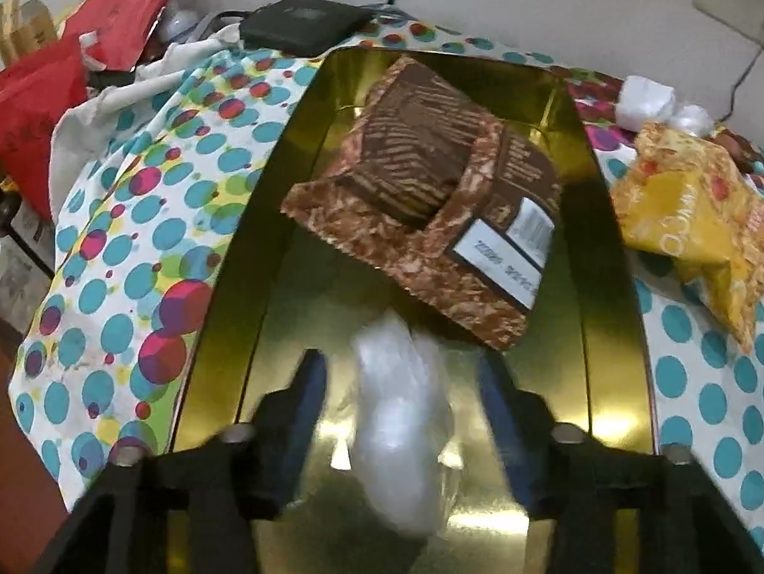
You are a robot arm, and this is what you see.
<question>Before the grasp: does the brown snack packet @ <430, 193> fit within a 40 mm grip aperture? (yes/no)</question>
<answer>no</answer>
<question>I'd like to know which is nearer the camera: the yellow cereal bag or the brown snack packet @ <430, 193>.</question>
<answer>the brown snack packet</answer>
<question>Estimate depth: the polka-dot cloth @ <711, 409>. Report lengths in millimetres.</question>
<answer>150 mm</answer>
